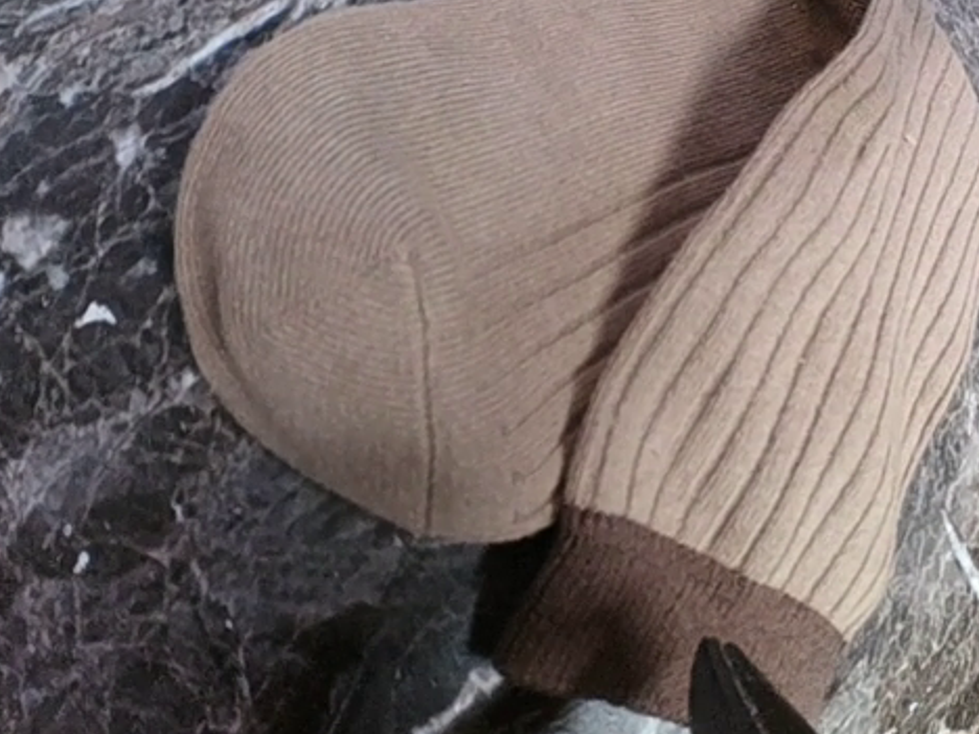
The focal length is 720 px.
Q: Shove the dark brown cuff away from the tan sock at (442, 195): does it go left or right in this picture?
A: right
Q: Which way, left or right, should the view swing so the shot moves off the dark brown cuff and onto the tan sock at (442, 195)?
A: left
